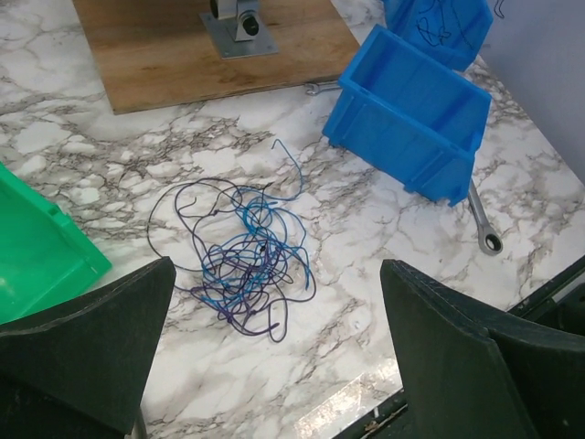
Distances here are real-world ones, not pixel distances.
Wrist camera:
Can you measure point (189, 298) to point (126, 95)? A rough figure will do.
281 mm
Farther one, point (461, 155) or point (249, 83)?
point (249, 83)
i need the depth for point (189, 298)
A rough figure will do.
395 mm
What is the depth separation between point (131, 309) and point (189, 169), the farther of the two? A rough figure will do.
353 mm
